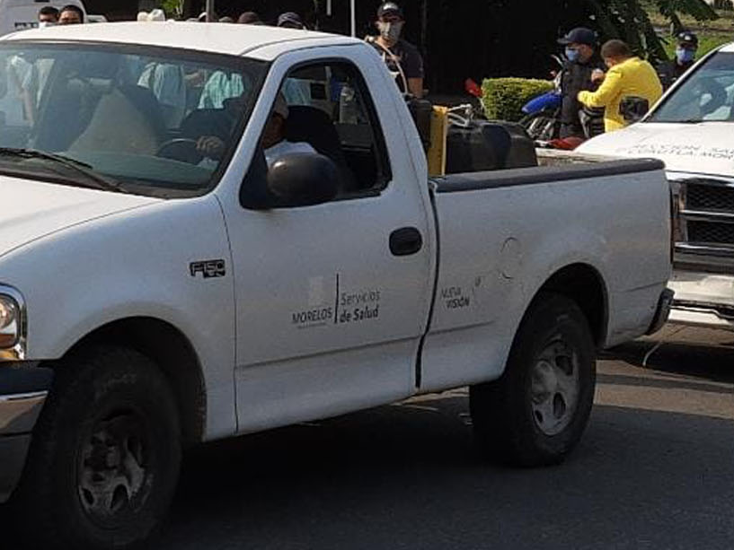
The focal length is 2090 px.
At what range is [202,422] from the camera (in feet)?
23.7

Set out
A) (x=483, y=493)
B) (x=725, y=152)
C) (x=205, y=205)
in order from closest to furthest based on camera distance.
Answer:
(x=205, y=205), (x=483, y=493), (x=725, y=152)

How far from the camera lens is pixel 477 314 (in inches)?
335

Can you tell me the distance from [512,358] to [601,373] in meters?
3.23

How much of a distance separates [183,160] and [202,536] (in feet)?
4.47

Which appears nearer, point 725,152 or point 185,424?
point 185,424

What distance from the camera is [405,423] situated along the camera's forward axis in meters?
9.99

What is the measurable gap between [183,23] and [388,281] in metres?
1.45

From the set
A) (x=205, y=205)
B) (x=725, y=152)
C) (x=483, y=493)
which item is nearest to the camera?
(x=205, y=205)

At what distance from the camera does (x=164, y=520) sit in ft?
23.5

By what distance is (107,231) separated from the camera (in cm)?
681

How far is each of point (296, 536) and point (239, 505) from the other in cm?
49

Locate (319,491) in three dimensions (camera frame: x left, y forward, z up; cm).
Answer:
(19, 843, -87)

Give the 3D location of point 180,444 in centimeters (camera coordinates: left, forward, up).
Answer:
(64, 709, -58)

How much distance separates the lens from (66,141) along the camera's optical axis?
7.62 m

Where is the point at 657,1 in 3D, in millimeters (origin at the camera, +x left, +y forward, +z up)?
(-5563, 40532, 5261)

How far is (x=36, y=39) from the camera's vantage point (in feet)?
26.9

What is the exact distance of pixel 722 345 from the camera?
1333 centimetres

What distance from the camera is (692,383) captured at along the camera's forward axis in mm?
11817

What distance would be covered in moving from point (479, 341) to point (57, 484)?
2458 millimetres

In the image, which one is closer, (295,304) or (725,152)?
(295,304)

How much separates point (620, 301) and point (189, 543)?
2.84 m
